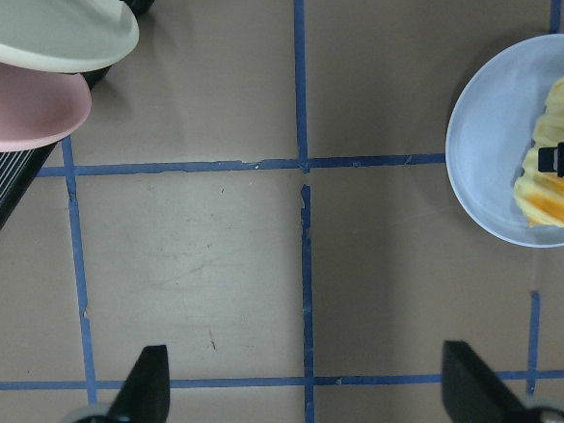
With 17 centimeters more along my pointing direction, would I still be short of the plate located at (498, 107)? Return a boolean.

true

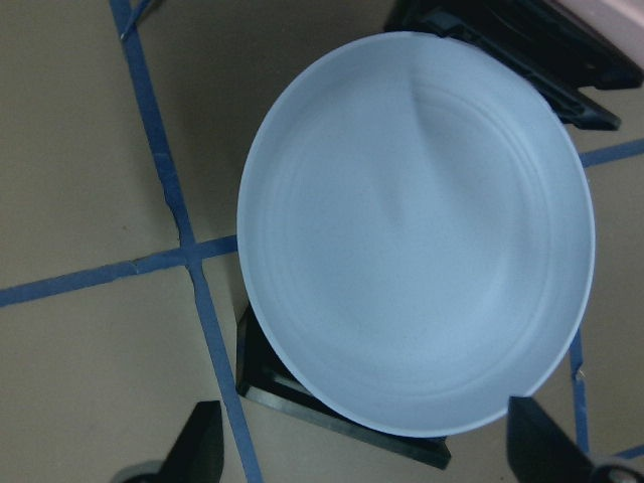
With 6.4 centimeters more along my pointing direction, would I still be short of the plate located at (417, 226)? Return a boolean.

true

